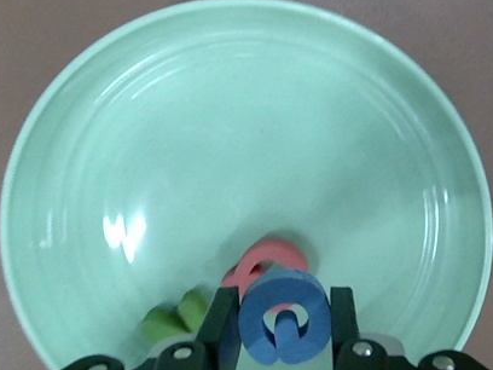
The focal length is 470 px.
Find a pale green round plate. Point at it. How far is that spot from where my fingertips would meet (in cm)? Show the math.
Where the fingertips would meet: at (283, 312), depth ~ 16.4 cm
Pale green round plate: at (221, 122), depth ~ 20.1 cm
Ahead = object depth - fingertip depth = 20.1 - 16.4 = 3.7 cm
Right of the fingertips ~ -2.9 cm
Down from the fingertips ~ -6.8 cm
Total distance = sqrt(ahead**2 + right**2 + down**2) = sqrt(3.7**2 + (-2.9)**2 + (-6.8)**2) = 8.3 cm
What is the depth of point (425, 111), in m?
0.19
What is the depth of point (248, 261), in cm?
20.5
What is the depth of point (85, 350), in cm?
20.4
